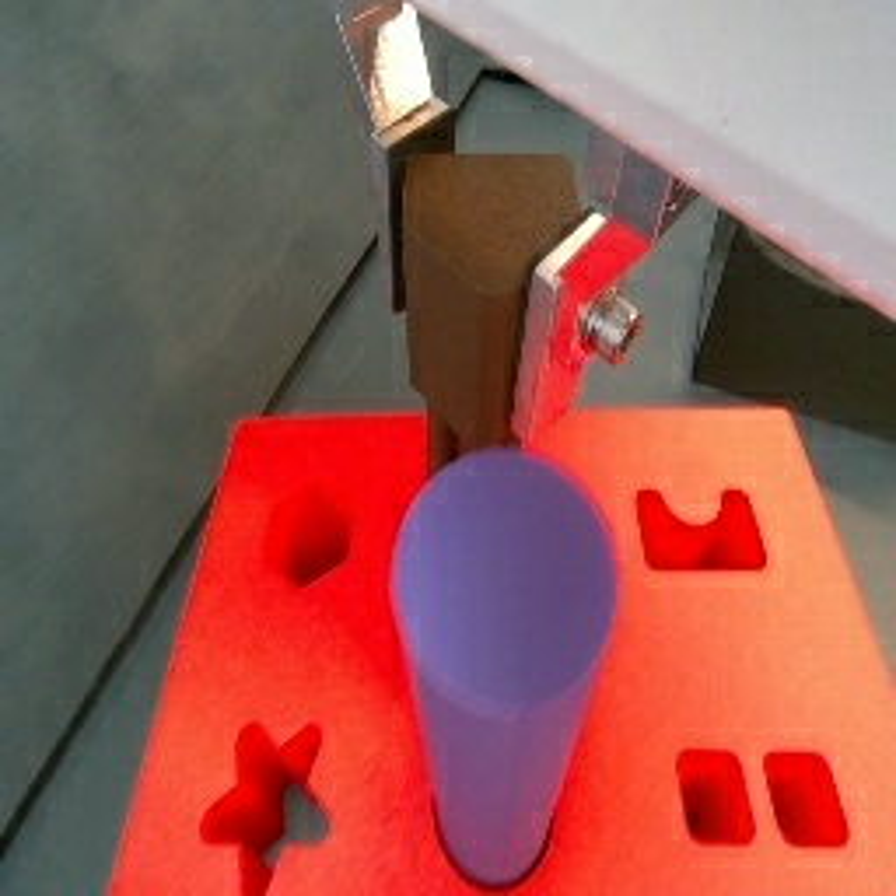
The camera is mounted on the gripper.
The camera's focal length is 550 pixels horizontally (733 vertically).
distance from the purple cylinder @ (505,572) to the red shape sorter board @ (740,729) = 12.5 cm
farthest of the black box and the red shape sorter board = The black box
